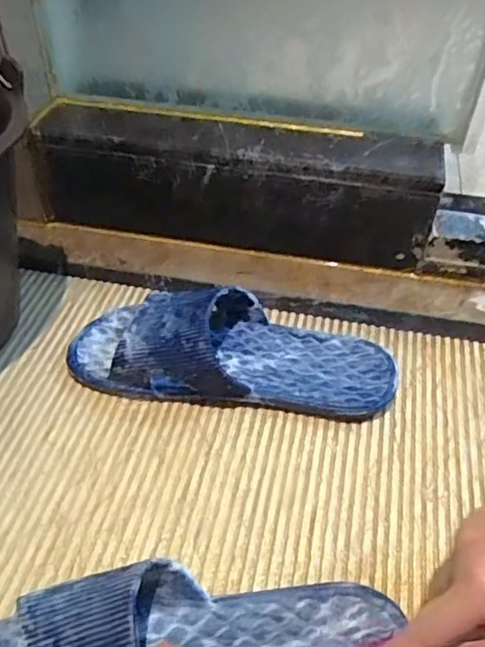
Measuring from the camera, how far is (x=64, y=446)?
453 mm

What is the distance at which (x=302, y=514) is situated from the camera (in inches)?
16.40

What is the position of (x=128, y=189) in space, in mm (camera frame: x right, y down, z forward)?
(-122, -140, 617)

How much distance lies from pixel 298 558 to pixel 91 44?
594mm

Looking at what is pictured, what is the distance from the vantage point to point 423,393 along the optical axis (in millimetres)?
498

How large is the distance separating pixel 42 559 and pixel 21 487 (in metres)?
0.062

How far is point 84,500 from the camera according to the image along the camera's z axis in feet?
1.378

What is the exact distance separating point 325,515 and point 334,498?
1.6 cm

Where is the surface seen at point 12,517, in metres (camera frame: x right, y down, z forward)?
(-0.167, 0.141, 0.408)

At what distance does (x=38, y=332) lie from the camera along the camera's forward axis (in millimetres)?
547

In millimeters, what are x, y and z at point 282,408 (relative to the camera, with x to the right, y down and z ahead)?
(33, 72, 479)

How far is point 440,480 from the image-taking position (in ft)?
1.435

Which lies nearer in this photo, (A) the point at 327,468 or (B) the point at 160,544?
(B) the point at 160,544

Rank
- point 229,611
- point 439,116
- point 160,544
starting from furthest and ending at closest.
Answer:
point 439,116, point 160,544, point 229,611

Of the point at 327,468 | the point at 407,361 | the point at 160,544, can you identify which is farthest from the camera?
the point at 407,361

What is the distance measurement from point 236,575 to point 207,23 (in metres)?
0.610

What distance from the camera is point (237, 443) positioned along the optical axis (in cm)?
46.2

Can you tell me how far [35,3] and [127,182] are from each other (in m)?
0.199

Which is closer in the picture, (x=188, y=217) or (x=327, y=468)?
(x=327, y=468)

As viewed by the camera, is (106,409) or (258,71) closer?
(106,409)

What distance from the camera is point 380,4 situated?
0.538 metres

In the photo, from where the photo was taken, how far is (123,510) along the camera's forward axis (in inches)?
16.30

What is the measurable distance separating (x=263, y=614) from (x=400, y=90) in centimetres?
48.9
